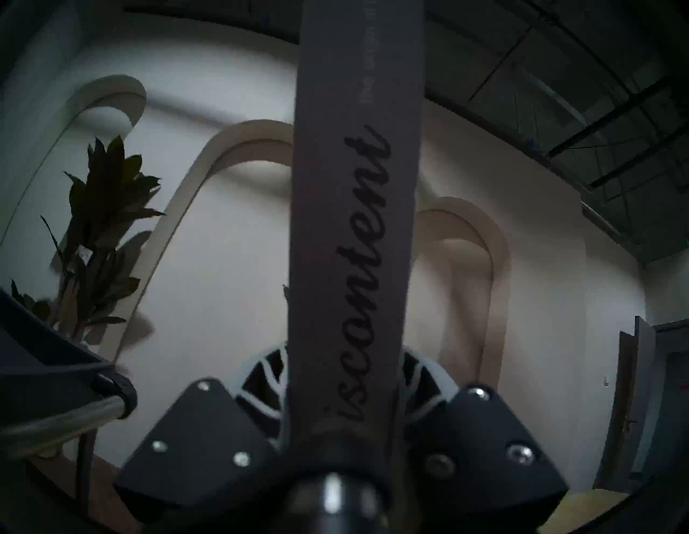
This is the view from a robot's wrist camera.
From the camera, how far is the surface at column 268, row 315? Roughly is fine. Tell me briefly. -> 144 cm, roughly.
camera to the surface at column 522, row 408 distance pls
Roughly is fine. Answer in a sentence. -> That's 142 cm.
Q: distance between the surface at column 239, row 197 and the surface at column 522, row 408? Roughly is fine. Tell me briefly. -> Approximately 219 cm.
